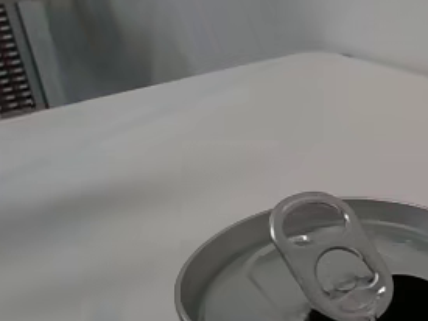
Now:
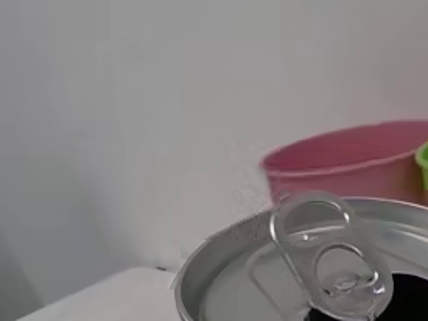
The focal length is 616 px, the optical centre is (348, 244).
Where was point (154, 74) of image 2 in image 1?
out of view
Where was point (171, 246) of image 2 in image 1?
[367, 26]
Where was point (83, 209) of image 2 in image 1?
out of view
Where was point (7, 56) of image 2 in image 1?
out of view
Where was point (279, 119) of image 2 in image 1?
out of view
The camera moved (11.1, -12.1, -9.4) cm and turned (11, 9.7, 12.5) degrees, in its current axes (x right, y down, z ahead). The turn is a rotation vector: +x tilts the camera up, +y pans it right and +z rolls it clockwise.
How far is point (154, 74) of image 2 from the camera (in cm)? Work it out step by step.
Match in image 1: out of view, so can't triangulate
Depth ≈ 80.2 cm
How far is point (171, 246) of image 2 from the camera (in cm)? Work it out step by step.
Match in image 1: (367, 26)
Lens distortion: small
Corrected for the turn = (367, 26) rotated by (-11, -9.7, -12.5) degrees = (230, 161)
Parallax in y = 161 − 246 = -85 px
Pixels from centre = 161 − 244 = -83 px
Depth = (focal length × move down − pixels from centre × move ahead) ÷ parallax = (616 × (-12.1) − (-83) × (-9.4)) ÷ (-85) = (-7453.6 − 780.2) ÷ (-85) = -8233.8 ÷ (-85) = 96.9 cm
